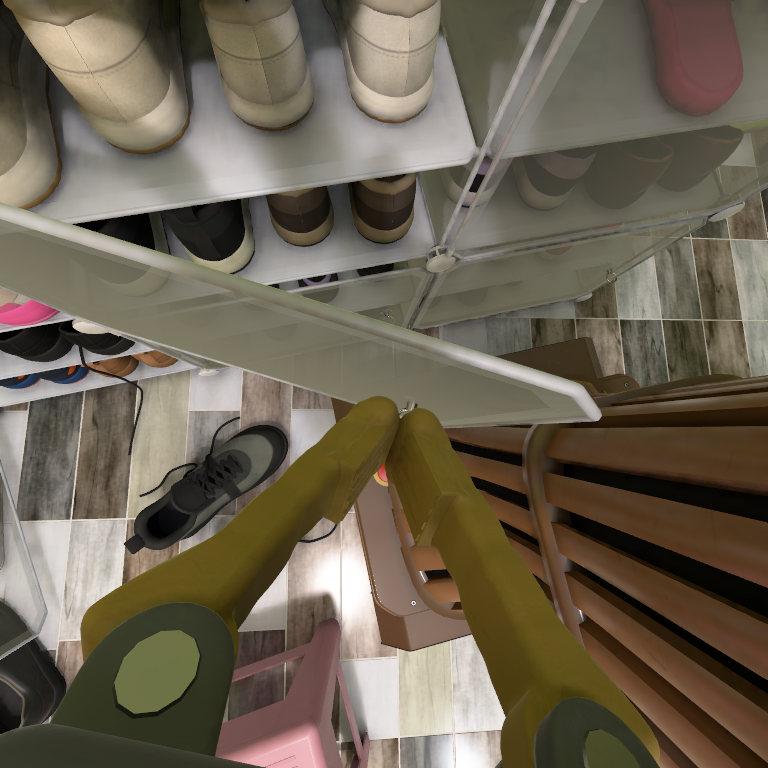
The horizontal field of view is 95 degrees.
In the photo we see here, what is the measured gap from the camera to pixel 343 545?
0.725m

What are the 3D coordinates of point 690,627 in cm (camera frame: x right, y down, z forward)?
(13.9, 11.0, 15.8)

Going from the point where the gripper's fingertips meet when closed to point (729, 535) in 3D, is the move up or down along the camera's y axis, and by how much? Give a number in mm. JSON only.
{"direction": "down", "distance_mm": 40}

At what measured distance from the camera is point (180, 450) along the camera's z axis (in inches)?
28.58

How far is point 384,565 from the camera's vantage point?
54.1 centimetres

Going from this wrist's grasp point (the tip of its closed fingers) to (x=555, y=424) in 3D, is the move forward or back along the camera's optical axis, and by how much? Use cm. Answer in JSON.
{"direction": "forward", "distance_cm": 14.3}

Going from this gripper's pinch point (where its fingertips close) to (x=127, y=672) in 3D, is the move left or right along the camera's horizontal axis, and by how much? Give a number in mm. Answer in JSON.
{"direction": "left", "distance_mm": 35}

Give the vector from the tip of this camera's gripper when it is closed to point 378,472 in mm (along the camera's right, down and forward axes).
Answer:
(-12, 121, 415)

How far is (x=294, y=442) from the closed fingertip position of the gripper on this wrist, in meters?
0.650

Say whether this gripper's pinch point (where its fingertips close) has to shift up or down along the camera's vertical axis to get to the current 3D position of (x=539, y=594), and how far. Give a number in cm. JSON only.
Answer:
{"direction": "down", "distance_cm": 2.7}

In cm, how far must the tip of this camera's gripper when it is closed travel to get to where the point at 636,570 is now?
16.2

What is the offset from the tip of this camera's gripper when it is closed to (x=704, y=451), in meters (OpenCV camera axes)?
(0.135, 0.010, 0.016)

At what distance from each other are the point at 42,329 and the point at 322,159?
50.7 centimetres

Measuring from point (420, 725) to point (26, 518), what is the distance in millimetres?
877

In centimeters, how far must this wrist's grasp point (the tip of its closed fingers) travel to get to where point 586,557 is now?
18.8

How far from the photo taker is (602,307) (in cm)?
84.3

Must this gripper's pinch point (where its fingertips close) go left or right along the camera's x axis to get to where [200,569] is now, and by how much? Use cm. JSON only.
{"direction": "left", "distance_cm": 3.4}

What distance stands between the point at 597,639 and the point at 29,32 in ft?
1.696

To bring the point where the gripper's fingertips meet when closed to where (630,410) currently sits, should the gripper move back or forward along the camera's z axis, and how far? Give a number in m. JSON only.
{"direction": "forward", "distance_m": 0.092}

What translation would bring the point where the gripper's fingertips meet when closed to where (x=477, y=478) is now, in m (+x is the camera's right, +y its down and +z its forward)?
(0.114, 0.100, 0.303)
